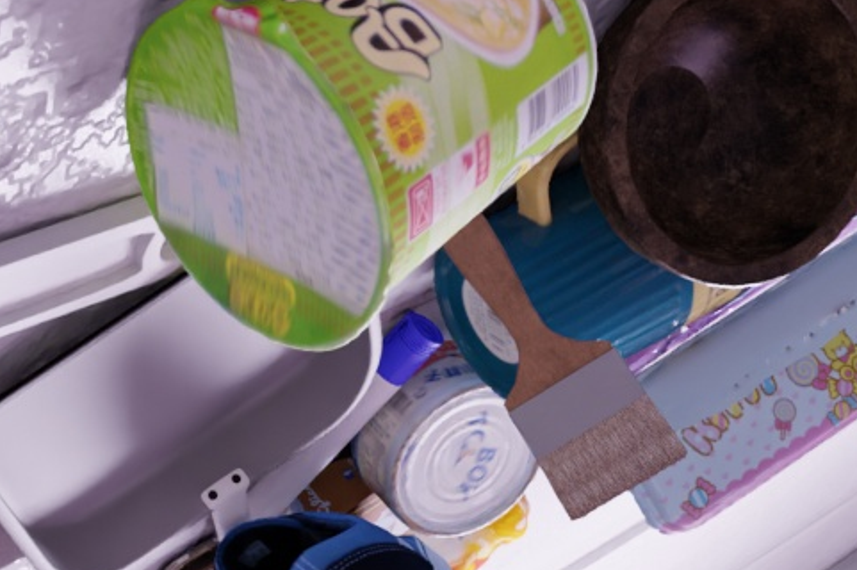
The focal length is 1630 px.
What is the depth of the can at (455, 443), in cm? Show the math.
Endpoints: (392, 395), (508, 511)
Physical size ≈ 7.7 cm
Apparent size = √((508 - 392)² + (511 - 395)²) = 164 px
Depth = focal length · physical size / apparent size = 1630 · 7.7 / 164 = 76.5 cm
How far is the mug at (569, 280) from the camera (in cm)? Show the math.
Endpoints: (433, 270), (743, 295)
Physical size ≈ 12.8 cm
Apparent size = √((743 - 433)² + (295 - 270)²) = 311 px
Depth = focal length · physical size / apparent size = 1630 · 12.8 / 311 = 67.1 cm
